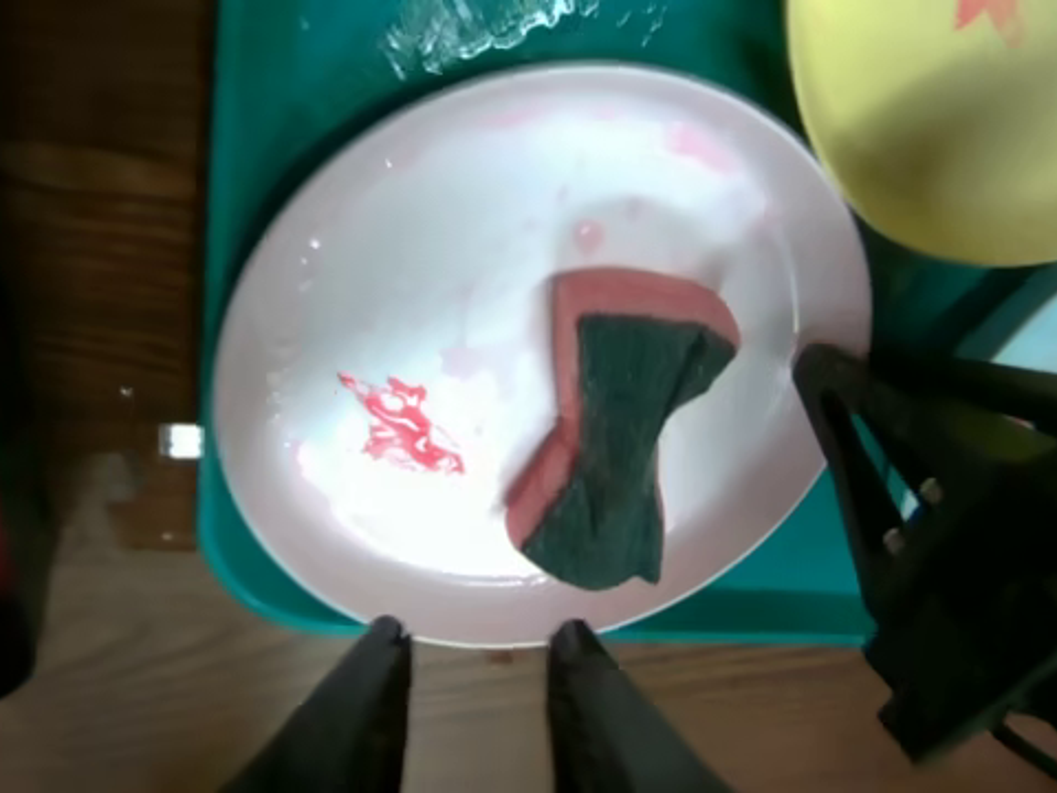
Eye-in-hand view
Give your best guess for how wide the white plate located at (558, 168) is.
7.1 inches
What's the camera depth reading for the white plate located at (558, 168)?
7.3 inches
